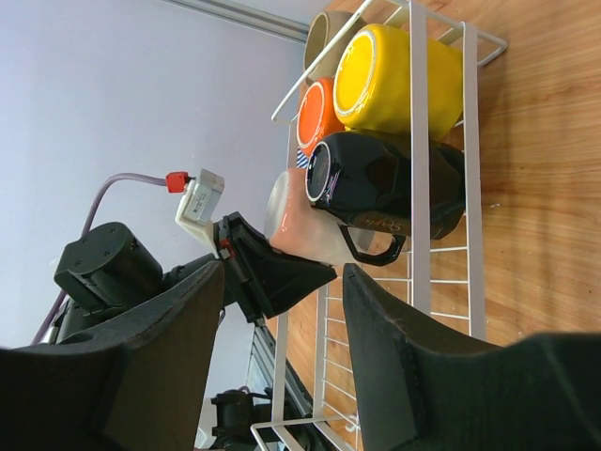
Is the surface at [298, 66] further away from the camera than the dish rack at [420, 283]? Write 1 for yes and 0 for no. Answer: 1
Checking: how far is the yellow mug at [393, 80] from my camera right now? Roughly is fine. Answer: Depth: 27 cm.
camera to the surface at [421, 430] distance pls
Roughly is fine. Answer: The camera is 6 cm from the surface at [421, 430].
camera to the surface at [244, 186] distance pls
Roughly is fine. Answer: I'd estimate 87 cm.
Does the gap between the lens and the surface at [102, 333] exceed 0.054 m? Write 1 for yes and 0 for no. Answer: 1
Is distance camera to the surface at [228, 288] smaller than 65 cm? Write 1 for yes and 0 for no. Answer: 1
